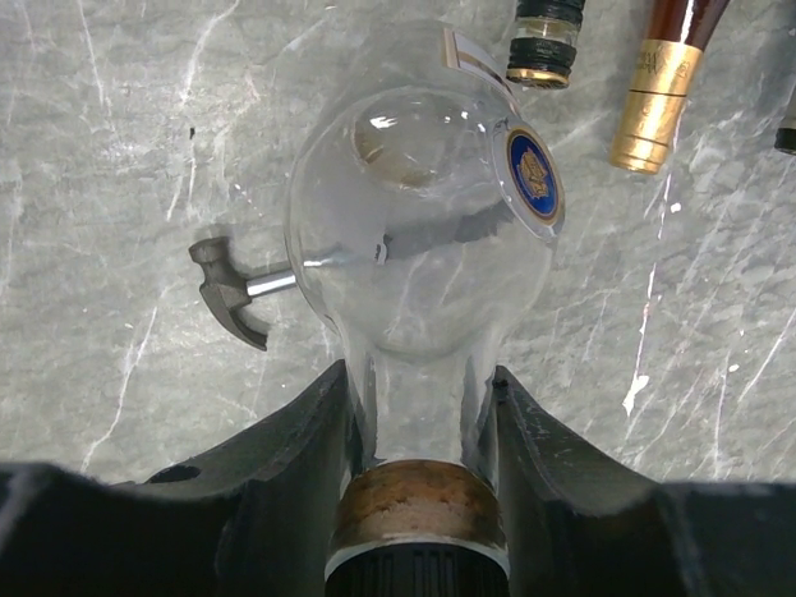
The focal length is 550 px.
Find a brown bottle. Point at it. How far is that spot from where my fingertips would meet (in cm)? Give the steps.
Where the fingertips would meet: at (426, 375), depth: about 14.9 cm
Brown bottle: at (652, 120), depth: about 27.6 cm
Forward = object depth - fingertip depth = 27.6 - 14.9 = 12.7 cm
Right of the fingertips: about 10.8 cm
Down from the fingertips: about -11.3 cm
Distance = sqrt(forward^2 + right^2 + down^2) = sqrt(12.7^2 + 10.8^2 + (-11.3)^2) = 20.1 cm
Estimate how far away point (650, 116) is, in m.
0.276
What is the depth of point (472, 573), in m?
0.103
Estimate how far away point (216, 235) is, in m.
0.291
